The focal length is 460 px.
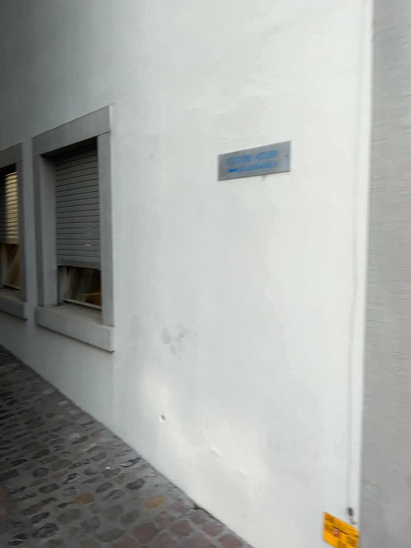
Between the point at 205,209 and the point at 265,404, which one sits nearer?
the point at 265,404

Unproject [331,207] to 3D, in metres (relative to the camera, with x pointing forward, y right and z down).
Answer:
(1.54, 0.42, -0.22)

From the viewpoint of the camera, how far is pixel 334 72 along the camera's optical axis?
4.94 ft

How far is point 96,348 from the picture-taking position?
290cm

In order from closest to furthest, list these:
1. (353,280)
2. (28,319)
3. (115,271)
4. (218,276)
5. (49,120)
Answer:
(353,280) < (218,276) < (115,271) < (49,120) < (28,319)

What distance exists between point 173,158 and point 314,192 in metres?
0.87

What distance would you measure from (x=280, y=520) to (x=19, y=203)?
10.2 feet

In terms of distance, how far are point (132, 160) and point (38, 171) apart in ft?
4.64

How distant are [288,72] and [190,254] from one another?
2.93ft

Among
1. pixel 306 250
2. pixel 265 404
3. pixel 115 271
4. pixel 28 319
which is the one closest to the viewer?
pixel 306 250

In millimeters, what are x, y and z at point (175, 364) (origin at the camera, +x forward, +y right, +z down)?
(2289, -155, 460)

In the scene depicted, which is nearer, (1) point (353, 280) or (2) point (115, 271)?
(1) point (353, 280)

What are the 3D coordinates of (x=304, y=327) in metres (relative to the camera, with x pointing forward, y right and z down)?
(1.66, 0.36, 0.20)

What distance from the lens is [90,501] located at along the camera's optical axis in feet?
7.18

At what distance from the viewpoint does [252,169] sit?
181 cm

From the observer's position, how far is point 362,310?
147 cm

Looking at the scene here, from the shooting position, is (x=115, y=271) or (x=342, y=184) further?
(x=115, y=271)

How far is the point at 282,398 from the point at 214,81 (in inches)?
53.0

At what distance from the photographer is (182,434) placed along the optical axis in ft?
7.48

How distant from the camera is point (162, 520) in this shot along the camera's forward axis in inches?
82.2

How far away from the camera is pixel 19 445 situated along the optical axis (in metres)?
2.66

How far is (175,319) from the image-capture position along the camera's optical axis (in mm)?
2266

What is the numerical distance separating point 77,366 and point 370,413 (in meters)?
2.21
